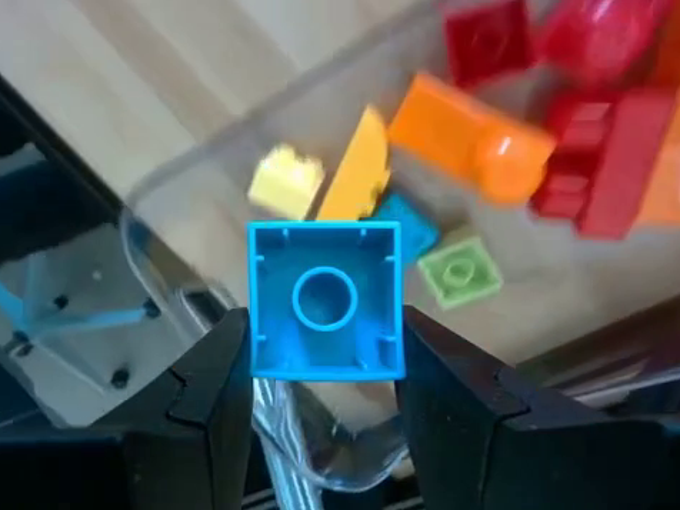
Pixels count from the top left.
How wide is the green brick at pixel x=460, y=270 where the fingers would close on it? 3.4 centimetres
